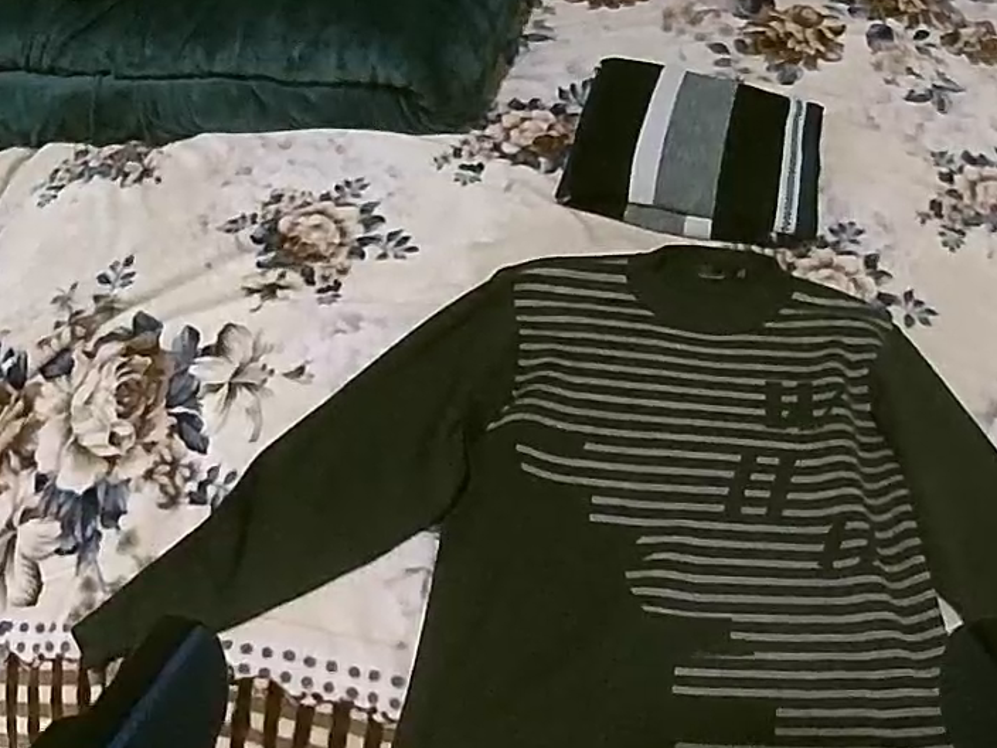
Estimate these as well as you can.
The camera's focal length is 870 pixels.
[request] Give me the width of the striped garment near (671, 150), please. Answer in inches.
[reply] 11.2 in
[request] At what distance from the camera does the striped garment near (671, 150) appear? Answer in inches.
[reply] 37.8 in
[request] Find the distance between the floral quilted bedspread near (105, 330) and the dark green cloth near (397, 23). Answer in inches.
[reply] 19.1 in
